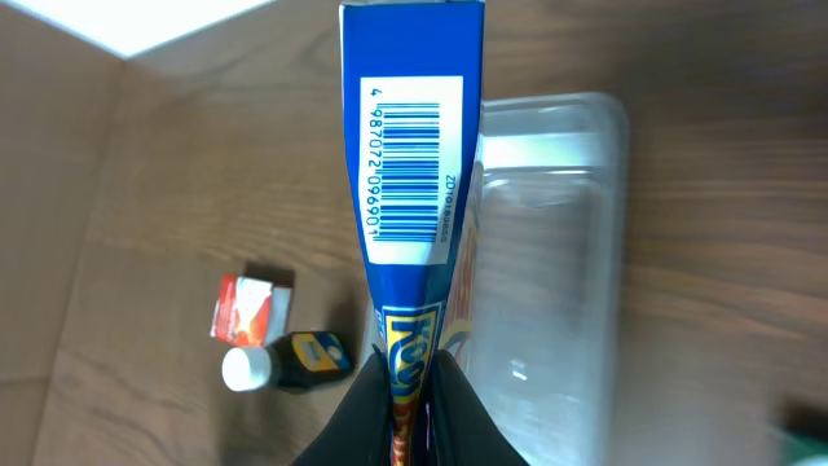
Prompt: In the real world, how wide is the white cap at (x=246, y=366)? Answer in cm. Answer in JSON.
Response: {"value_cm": 3.4}

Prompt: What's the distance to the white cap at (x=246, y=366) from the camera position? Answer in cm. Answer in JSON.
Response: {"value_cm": 29.2}

